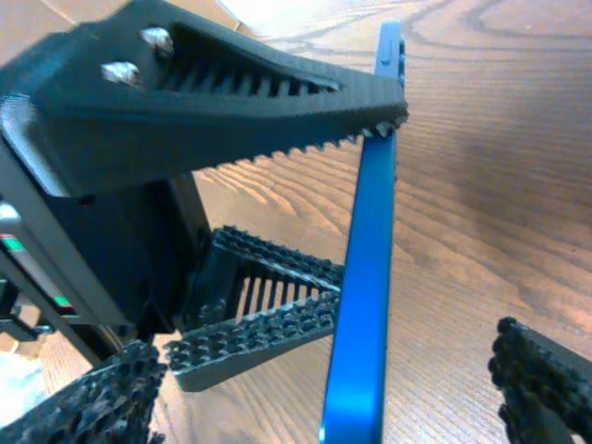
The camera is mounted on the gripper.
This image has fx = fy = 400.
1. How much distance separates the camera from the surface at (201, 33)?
10.0 centimeters
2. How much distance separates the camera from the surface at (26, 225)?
8.2 centimeters
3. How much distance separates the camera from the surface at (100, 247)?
9.9 centimeters
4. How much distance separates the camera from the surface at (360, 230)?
7.3 centimeters
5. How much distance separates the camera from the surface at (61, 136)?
6.8 centimeters
